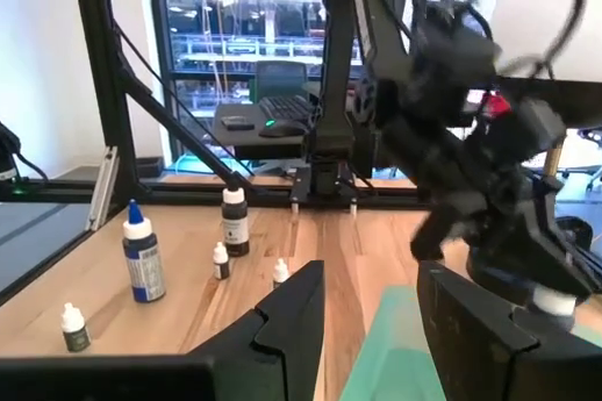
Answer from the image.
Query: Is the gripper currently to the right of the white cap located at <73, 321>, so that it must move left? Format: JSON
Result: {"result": true}
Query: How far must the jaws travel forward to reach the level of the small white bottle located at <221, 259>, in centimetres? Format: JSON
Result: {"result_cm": 32.8}
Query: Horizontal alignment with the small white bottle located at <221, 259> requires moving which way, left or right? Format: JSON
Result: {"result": "left"}
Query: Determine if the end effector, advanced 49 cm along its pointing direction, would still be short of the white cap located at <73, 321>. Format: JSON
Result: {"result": false}
